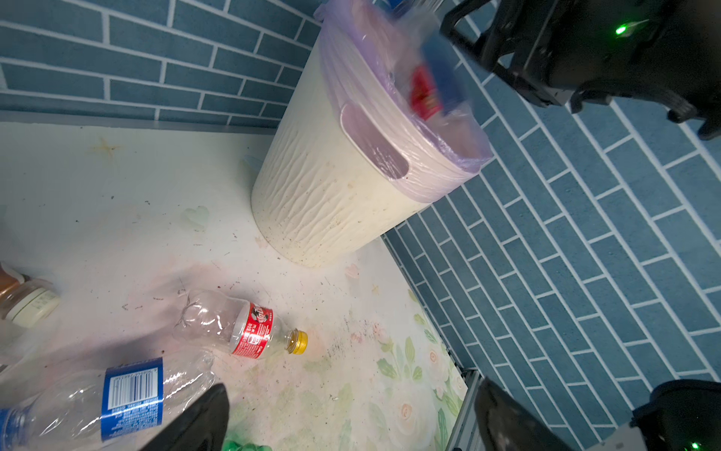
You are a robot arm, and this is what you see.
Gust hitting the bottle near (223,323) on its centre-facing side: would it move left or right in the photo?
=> Left
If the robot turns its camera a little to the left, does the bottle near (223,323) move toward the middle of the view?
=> Yes
